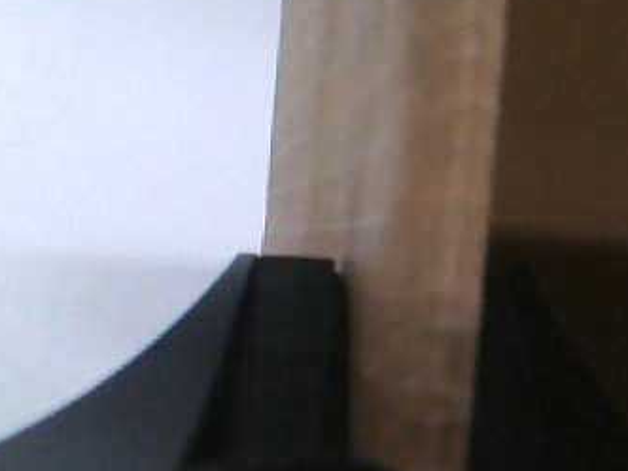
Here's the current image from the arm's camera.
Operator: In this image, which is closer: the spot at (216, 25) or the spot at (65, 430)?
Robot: the spot at (65, 430)
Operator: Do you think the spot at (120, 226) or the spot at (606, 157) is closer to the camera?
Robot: the spot at (606, 157)
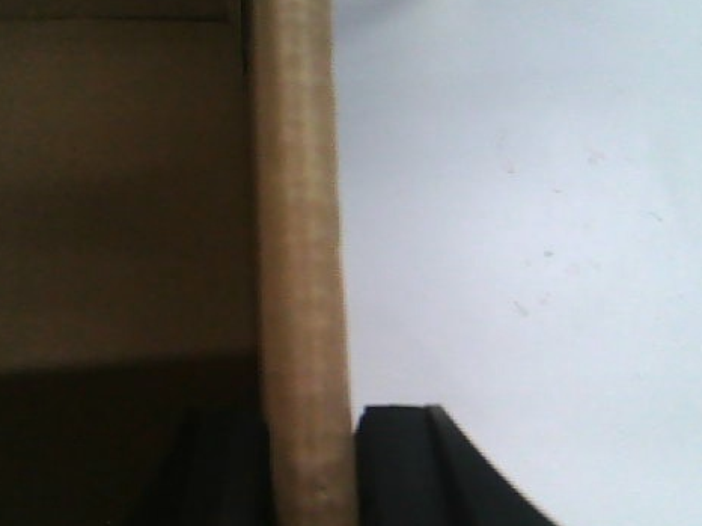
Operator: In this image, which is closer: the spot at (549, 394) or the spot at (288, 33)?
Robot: the spot at (288, 33)
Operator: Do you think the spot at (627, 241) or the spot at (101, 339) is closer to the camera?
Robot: the spot at (101, 339)
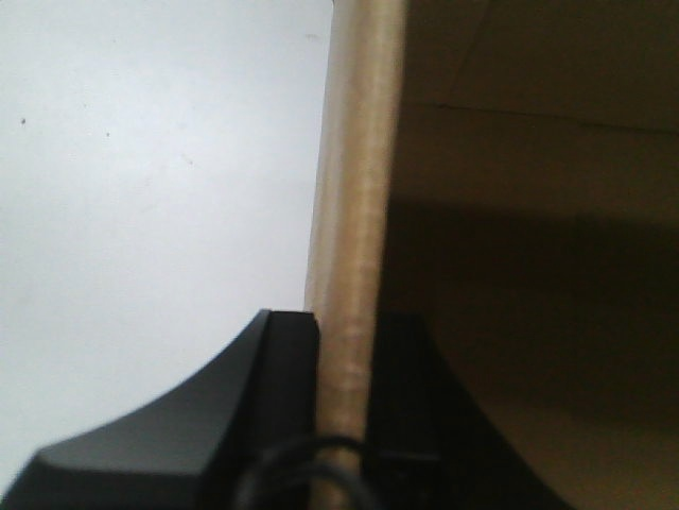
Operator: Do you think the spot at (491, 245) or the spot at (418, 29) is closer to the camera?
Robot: the spot at (418, 29)
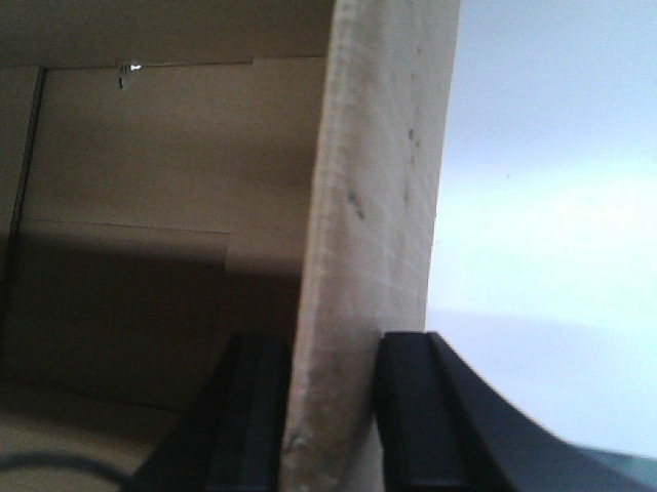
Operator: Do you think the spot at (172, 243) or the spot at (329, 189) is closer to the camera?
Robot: the spot at (329, 189)
